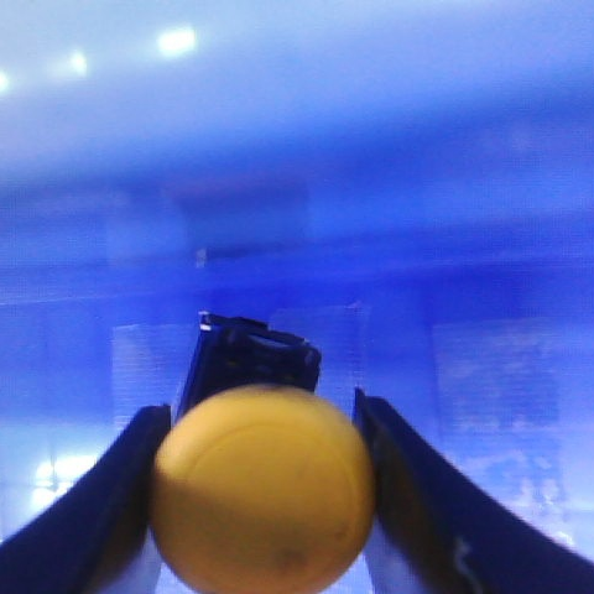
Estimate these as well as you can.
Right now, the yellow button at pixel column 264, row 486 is 2 cm from the gripper tips.
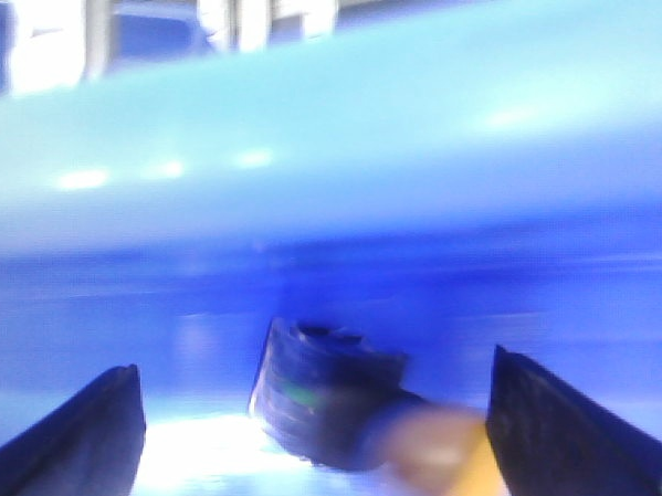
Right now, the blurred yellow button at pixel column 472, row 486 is 6 cm from the gripper tips.
